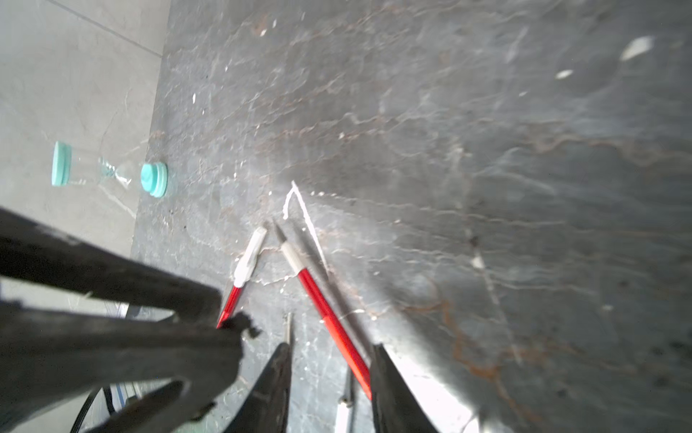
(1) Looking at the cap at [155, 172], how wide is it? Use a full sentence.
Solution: Width-wise, the cap at [155, 172] comes in at 3.6 cm.
